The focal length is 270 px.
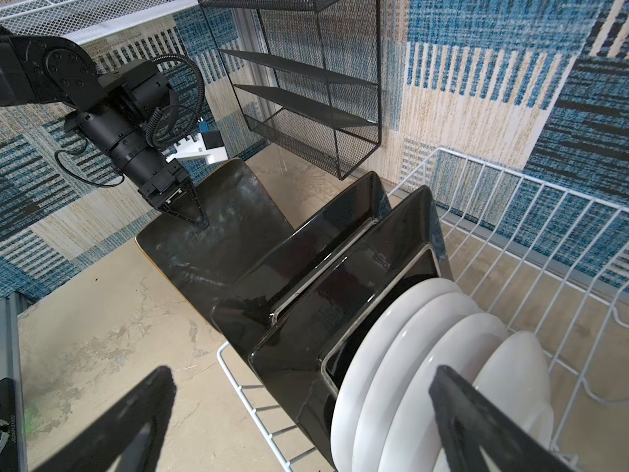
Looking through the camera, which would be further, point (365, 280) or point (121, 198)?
point (121, 198)

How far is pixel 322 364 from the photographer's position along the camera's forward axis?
19.5 centimetres

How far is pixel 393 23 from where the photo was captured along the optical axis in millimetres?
426

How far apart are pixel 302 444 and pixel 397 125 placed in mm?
514

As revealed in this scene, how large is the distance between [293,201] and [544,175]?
1.426 feet

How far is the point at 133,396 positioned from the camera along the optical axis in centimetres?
7.6

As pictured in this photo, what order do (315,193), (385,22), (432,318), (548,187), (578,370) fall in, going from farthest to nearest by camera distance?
1. (315,193)
2. (385,22)
3. (548,187)
4. (578,370)
5. (432,318)

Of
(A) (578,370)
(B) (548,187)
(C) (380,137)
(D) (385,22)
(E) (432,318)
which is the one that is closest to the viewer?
(E) (432,318)

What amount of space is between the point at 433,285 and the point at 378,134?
368mm

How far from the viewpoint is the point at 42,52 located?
0.252 m

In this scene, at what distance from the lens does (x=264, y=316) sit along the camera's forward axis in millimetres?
225

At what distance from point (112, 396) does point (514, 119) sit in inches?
27.57

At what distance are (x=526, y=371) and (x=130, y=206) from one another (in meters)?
0.782

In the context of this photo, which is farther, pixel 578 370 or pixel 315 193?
pixel 315 193

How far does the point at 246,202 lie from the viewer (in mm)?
440

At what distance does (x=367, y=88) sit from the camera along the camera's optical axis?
0.480 metres

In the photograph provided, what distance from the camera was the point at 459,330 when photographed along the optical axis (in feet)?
0.692

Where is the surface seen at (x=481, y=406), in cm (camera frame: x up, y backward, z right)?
(-4.3, -7.5, 4.5)

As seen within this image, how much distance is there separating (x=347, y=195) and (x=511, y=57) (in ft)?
0.965

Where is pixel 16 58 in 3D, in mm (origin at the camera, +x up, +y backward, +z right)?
(158, -238, -284)

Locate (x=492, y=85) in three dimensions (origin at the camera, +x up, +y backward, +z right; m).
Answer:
(0.198, -0.382, 0.249)

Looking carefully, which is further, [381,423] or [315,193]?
[315,193]

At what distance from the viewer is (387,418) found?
19.0 cm
